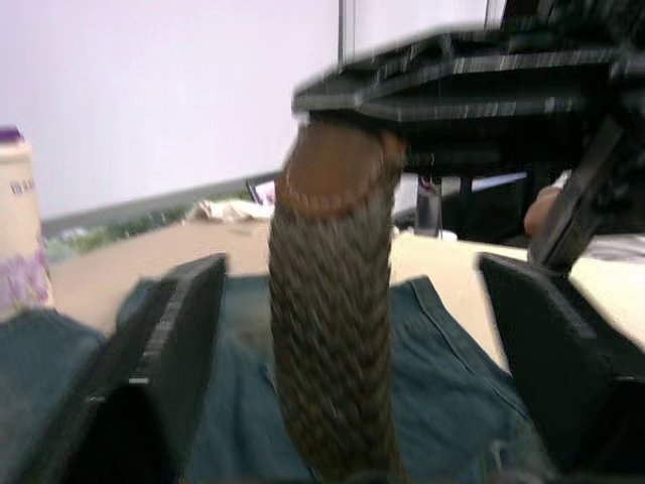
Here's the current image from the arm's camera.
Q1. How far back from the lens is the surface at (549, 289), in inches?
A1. 3.0 inches or so.

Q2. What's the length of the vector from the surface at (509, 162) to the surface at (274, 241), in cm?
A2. About 6.1 centimeters, straight-line.

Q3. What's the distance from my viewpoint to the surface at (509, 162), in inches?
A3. About 3.8 inches from the camera.

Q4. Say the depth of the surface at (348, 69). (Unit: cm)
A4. Around 9.7 centimeters.

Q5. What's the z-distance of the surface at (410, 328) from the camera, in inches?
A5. The surface at (410, 328) sits about 13.7 inches away.

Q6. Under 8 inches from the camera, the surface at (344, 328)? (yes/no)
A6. Yes

